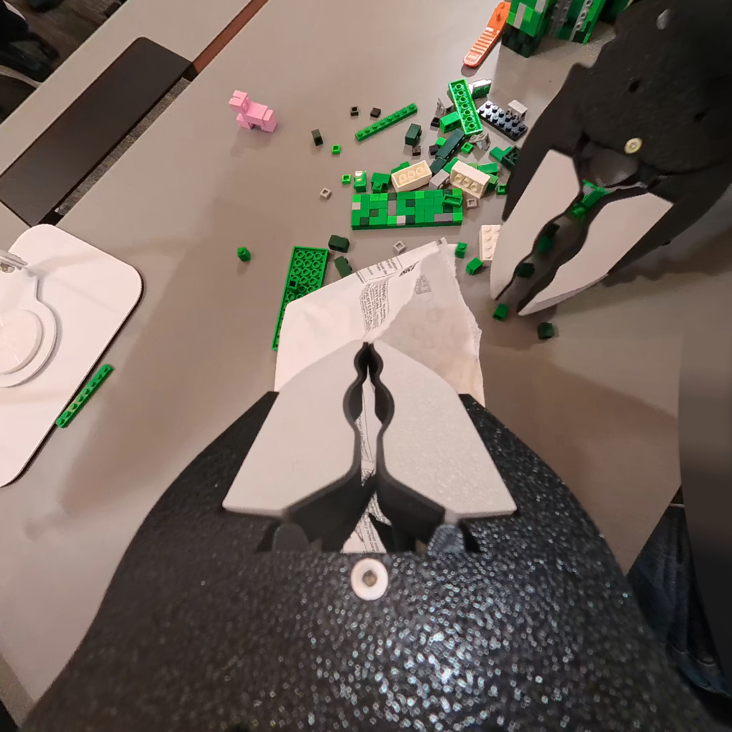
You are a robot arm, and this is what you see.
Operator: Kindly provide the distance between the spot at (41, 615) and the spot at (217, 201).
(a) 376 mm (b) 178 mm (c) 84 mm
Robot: a
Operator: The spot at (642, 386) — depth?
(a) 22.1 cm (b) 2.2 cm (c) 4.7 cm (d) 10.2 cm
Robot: a
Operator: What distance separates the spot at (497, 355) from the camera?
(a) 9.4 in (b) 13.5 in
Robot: a
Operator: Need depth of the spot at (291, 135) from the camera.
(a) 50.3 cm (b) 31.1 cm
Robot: b
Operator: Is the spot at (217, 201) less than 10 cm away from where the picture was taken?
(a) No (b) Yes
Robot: a
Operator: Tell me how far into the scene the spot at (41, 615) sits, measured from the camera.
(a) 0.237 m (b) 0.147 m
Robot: a
